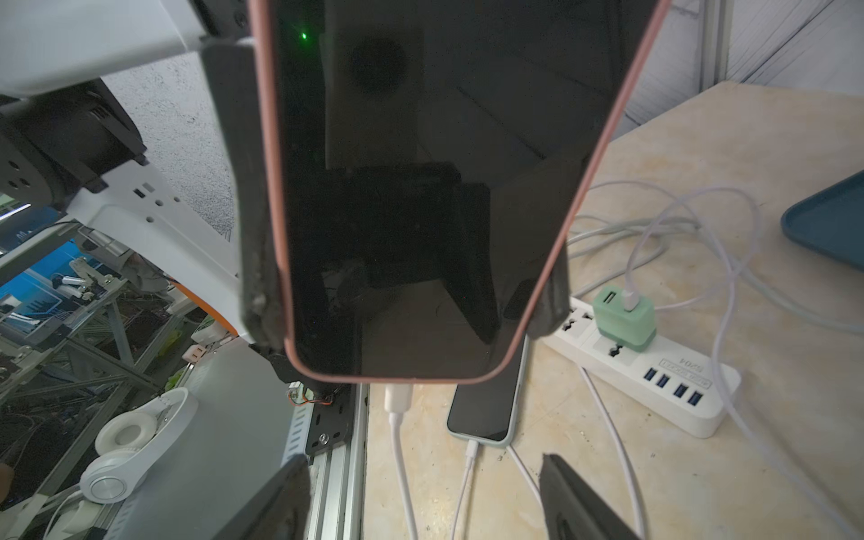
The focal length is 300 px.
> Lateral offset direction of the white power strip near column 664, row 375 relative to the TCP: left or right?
right
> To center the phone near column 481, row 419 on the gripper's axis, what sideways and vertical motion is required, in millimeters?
right by 54 mm; down by 167 mm
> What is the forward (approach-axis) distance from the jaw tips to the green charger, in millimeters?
143 mm
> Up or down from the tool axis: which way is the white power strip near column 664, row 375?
down
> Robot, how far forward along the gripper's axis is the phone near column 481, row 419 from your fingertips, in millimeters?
159 mm
